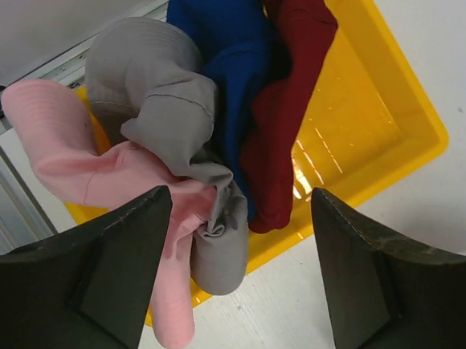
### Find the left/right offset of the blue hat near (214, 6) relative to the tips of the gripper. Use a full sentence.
Compared with the fingertips, the blue hat near (214, 6) sits off to the side by 27 millimetres to the left.

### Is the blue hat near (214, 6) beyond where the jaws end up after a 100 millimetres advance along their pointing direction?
yes

